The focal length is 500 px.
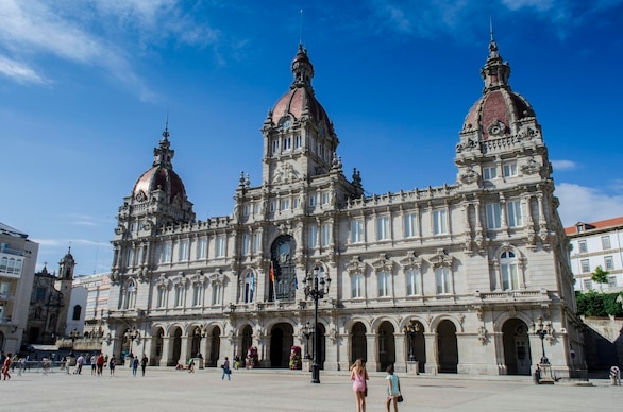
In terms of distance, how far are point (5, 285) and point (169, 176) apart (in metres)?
25.8

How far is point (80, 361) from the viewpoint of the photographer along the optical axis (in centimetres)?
4187

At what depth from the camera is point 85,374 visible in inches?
1689

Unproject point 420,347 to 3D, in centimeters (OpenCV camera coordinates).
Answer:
(1059, 1380, 4858)

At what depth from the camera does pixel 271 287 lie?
56.4 meters

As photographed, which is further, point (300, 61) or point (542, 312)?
point (300, 61)

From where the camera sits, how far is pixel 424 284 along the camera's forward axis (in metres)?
47.7

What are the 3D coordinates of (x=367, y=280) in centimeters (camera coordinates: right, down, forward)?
(565, 759, 5069)

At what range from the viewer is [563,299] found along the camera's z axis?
42213mm

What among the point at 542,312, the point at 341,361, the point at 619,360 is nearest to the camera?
the point at 542,312

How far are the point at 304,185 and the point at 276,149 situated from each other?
25.4 feet

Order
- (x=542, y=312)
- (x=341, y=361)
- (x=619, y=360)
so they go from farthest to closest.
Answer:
(x=619, y=360), (x=341, y=361), (x=542, y=312)

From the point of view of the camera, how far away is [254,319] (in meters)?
55.2

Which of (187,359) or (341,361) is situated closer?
(341,361)

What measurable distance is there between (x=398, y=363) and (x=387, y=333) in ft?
14.8

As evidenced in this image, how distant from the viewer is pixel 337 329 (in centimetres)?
5024

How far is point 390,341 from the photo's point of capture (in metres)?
50.3

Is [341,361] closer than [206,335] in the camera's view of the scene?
Yes

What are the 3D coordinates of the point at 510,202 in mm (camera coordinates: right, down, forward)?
(18112, -337, 45452)

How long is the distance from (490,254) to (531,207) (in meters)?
5.38

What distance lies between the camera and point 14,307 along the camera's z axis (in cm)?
6828

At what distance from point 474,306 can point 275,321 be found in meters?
21.0

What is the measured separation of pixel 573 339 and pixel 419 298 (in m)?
15.1
